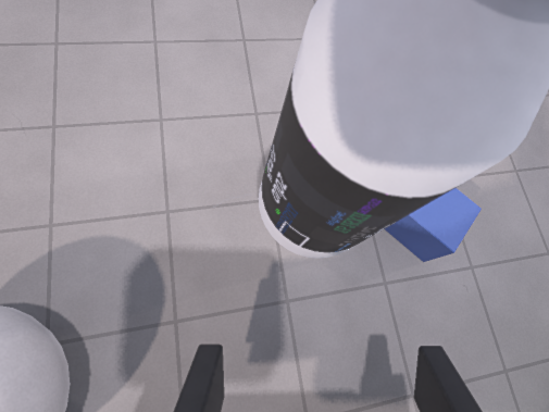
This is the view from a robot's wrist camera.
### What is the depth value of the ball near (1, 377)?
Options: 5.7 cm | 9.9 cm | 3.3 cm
9.9 cm

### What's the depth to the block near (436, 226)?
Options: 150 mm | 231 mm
150 mm

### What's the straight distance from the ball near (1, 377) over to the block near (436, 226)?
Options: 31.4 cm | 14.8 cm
14.8 cm

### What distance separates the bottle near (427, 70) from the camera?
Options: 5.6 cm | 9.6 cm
5.6 cm

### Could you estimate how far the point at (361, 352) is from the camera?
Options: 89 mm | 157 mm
157 mm

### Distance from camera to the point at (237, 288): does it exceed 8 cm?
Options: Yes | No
Yes

